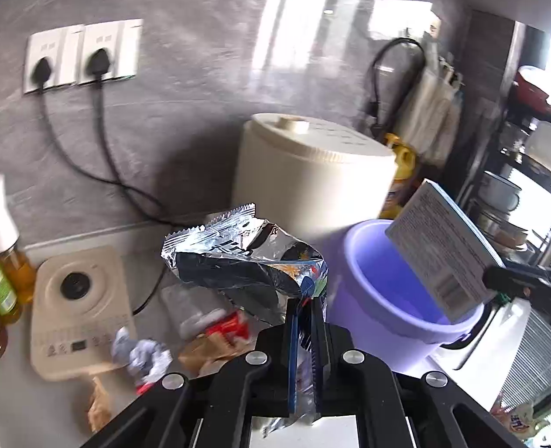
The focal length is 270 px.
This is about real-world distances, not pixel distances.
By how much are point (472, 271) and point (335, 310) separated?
194 millimetres

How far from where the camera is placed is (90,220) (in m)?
0.381

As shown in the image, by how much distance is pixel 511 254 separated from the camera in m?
0.535

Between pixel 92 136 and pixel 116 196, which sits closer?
pixel 92 136

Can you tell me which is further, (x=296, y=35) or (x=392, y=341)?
(x=296, y=35)

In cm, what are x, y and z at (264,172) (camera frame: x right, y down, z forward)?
(-1.4, -6.3, 32.2)

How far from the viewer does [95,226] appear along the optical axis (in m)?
0.391

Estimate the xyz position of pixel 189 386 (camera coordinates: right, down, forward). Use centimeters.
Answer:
(-2.5, 4.4, 6.2)

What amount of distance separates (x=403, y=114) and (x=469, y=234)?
1.747 feet

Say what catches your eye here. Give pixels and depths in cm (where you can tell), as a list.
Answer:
- purple bucket (393, 299)
- box (441, 247): 18.0 cm
- cream cooker plate (79, 308): 29.1 cm
- crumpled silver foil snack bag (244, 260)
- cream air fryer (310, 169): 28.2 cm

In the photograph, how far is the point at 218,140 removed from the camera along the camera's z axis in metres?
0.436

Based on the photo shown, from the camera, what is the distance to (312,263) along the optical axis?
130 mm

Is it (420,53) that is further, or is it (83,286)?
(420,53)

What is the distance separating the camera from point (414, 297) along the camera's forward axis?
0.376 m

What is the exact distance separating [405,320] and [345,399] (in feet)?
0.609

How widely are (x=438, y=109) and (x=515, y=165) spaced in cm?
26.9

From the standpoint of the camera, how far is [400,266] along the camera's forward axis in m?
0.380

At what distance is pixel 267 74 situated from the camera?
1.337 ft
